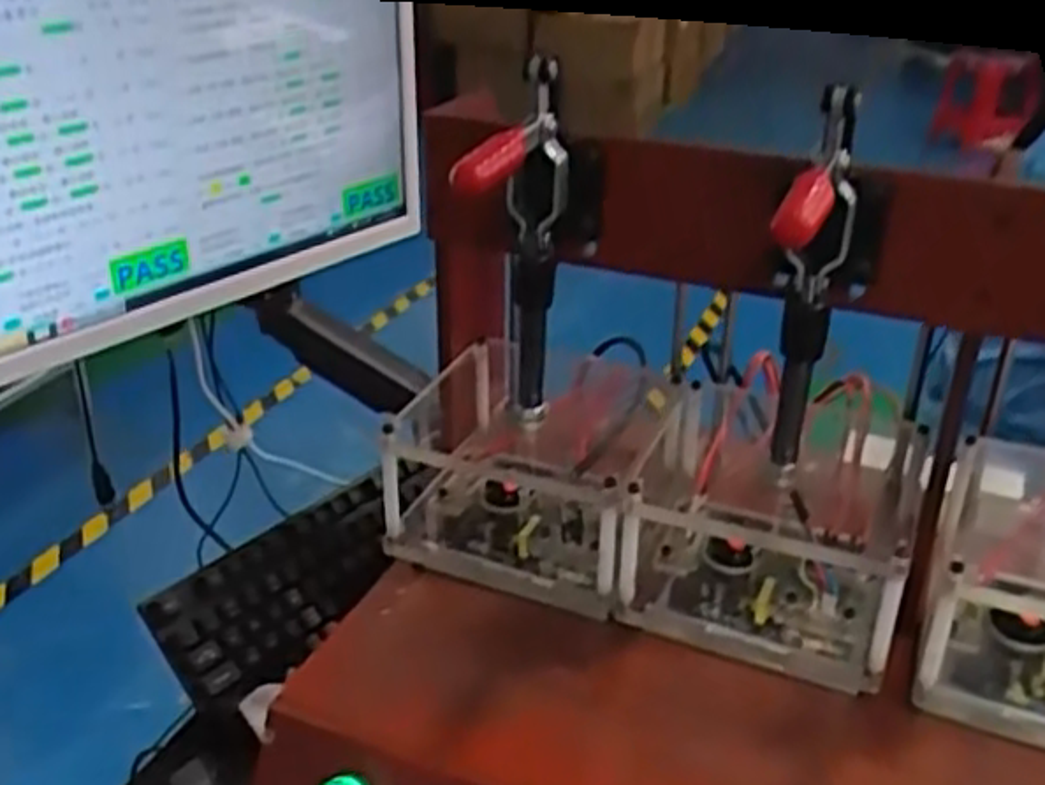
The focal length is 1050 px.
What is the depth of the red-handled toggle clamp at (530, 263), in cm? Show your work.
Edge pixels: (530, 55), (528, 422)
Physical span ≈ 19.8 cm
Apparent span = √((530 - 528)² + (422 - 55)²) = 367 px
Distance from the camera = focal length × physical span / apparent span = 1050 × 19.8 / 367 = 56.6 cm
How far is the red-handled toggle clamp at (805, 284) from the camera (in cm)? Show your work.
Edge pixels: (833, 84), (775, 464)
Physical span ≈ 18.7 cm
Apparent span = √((833 - 775)² + (464 - 84)²) = 384 px
Distance from the camera = focal length × physical span / apparent span = 1050 × 18.7 / 384 = 51.1 cm
